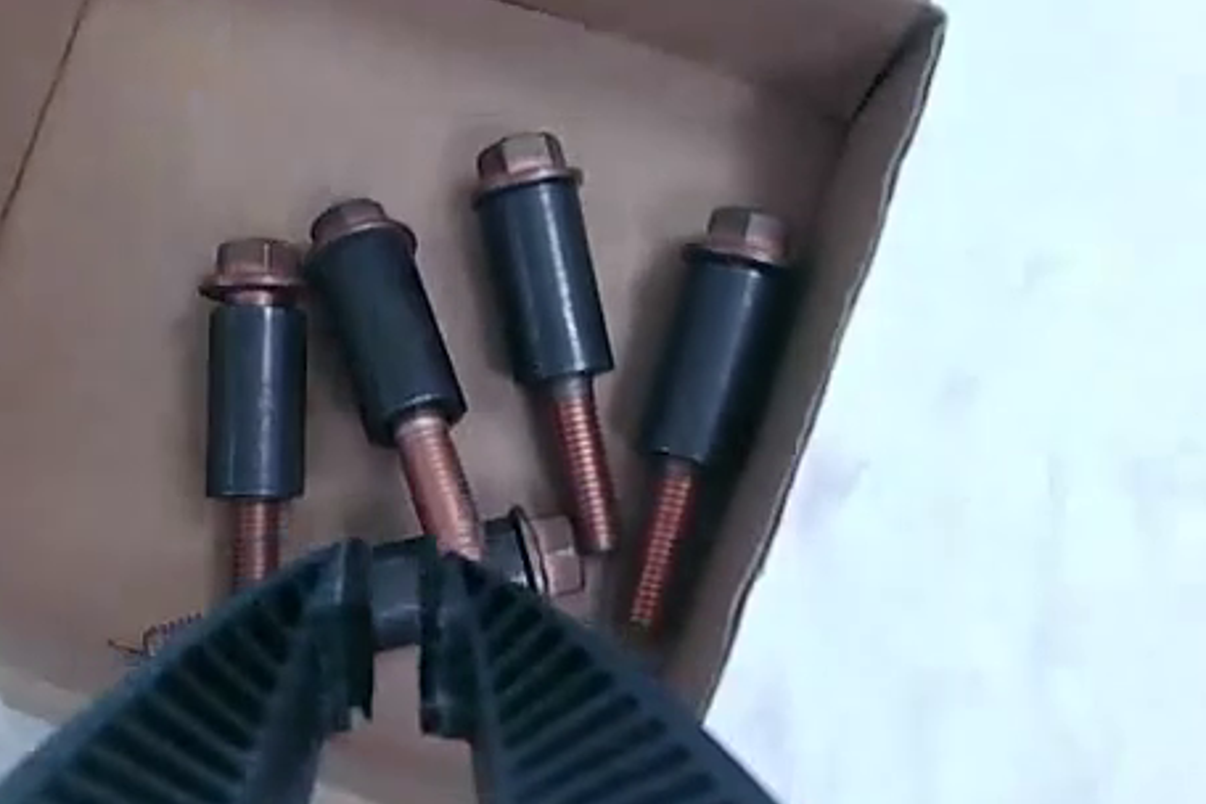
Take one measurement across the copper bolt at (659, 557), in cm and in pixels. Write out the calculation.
True span ~ 3.1 cm
Edges: (642, 637), (681, 461)
Span in pixels = sqrt((681 - 642)**2 + (637 - 461)**2) = 180 px
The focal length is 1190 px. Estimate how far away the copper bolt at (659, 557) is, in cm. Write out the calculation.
Depth = focal length * true span / span in pixels = 1190 * 3.1 / 180 = 20.5 cm
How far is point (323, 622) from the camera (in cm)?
11.9
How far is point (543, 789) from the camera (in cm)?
9.6
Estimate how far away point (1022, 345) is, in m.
0.215
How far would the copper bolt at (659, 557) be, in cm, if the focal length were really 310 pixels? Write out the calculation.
Depth = focal length * true span / span in pixels = 310 * 3.1 / 180 = 5.3 cm
